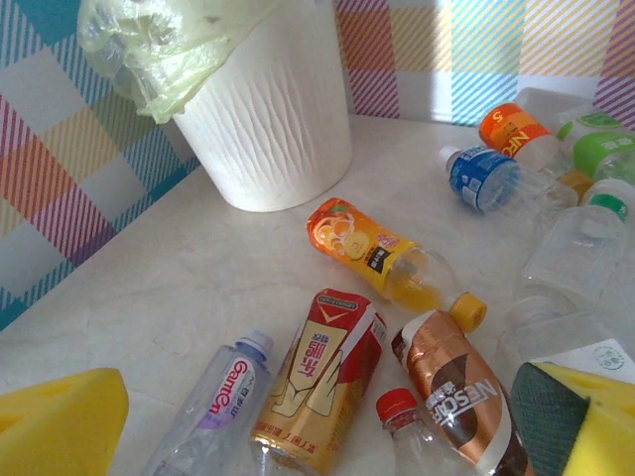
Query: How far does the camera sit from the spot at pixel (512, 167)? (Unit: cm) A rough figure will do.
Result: Approx. 40 centimeters.
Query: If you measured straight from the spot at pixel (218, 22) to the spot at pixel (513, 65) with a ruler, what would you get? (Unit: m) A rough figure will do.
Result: Approx. 0.37 meters.
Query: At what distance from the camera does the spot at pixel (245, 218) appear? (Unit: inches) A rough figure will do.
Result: Approx. 22 inches.
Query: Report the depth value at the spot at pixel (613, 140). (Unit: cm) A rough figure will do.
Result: Approx. 40 centimeters.
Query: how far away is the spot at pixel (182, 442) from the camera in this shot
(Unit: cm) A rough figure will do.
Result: Approx. 30 centimeters.
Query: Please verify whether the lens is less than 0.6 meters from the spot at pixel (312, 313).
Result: Yep.
